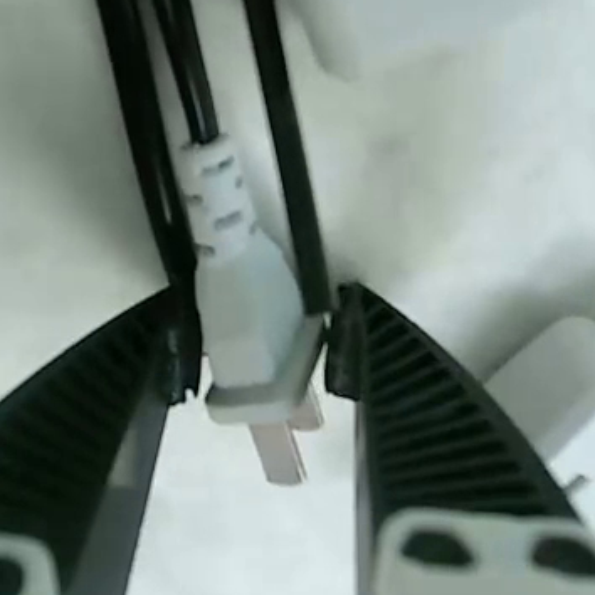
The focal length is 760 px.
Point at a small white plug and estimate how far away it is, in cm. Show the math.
Location: (263, 348)
Edge pixels: (243, 175), (278, 482)
Apparent span = sqrt((278 - 243)^2 + (482 - 175)^2) = 309 px
Physical span: about 4.5 cm
Distance = focal length * physical span / apparent span = 760 * 4.5 / 309 = 11.1 cm
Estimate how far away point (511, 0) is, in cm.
6.4
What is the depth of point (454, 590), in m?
0.070
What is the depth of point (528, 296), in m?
0.118
